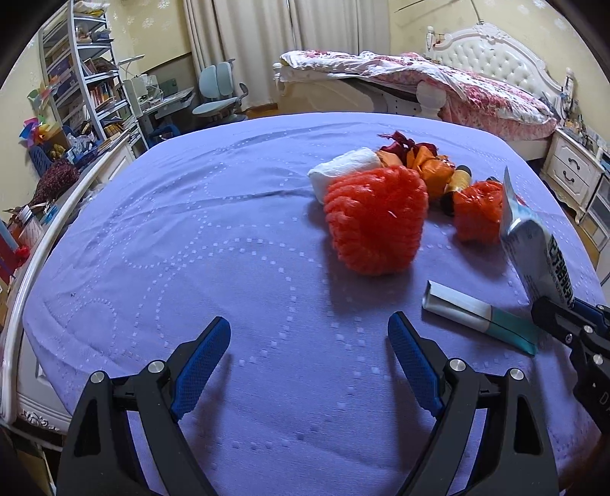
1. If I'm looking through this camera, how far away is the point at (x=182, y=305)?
Estimated at 142 mm.
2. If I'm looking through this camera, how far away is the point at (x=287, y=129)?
Estimated at 323 mm.
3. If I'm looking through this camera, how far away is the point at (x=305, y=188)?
Estimated at 210 mm.
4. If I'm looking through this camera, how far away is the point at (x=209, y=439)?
Estimated at 86 mm.
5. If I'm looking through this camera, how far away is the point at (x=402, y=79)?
Estimated at 509 mm.
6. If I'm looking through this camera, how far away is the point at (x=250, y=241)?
Estimated at 173 mm.
